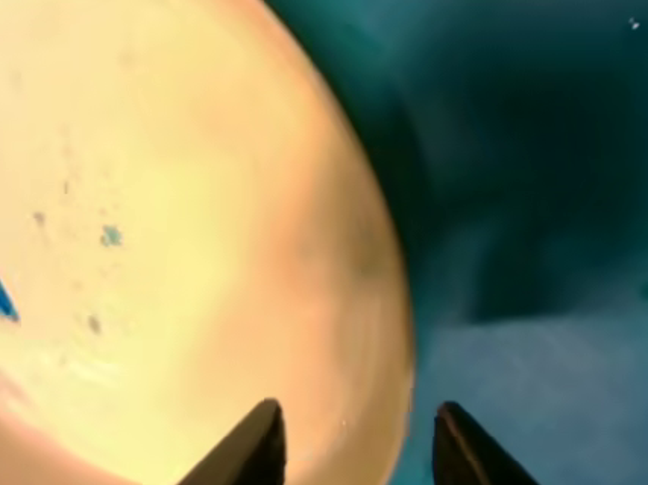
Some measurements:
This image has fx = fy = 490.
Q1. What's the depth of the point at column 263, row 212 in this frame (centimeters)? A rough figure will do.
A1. ~11 cm

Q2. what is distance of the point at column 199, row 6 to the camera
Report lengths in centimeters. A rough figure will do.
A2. ~10 cm

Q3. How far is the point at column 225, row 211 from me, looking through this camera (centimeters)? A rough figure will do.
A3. ~12 cm

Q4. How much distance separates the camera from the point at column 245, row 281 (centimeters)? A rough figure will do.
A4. ~12 cm

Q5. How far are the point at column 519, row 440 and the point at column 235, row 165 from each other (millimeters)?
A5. ~92 mm

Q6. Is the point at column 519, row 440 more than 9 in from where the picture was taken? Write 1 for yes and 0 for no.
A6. 0

